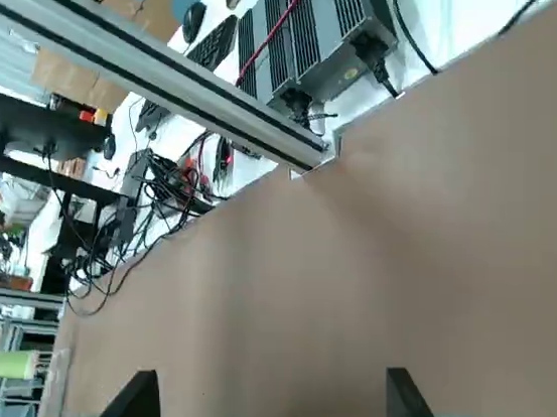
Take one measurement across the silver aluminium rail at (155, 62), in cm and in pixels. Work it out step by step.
True size: about 4.9 cm
Opposite edges: (140, 94), (165, 44)
Size in the image = sqrt((165 - 140)^2 + (94 - 44)^2) = 56 px
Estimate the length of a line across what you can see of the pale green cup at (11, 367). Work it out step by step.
True size: about 6.6 cm
Opposite edges: (11, 352), (11, 378)
Size in the image = 378 - 352 = 26 px
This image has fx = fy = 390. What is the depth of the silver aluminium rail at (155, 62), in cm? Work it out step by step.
Depth = focal length * true size / size in the image = 390 * 4.9 / 56 = 34.1 cm
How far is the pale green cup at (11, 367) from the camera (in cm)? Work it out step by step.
Depth = focal length * true size / size in the image = 390 * 6.6 / 26 = 99.0 cm
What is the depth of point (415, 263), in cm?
35.7
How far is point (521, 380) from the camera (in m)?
0.270
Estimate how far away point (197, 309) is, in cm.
62.1
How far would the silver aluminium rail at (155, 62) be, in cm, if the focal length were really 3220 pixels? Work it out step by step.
Depth = focal length * true size / size in the image = 3220 * 4.9 / 56 = 281.8 cm
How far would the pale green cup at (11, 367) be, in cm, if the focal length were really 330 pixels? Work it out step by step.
Depth = focal length * true size / size in the image = 330 * 6.6 / 26 = 83.8 cm
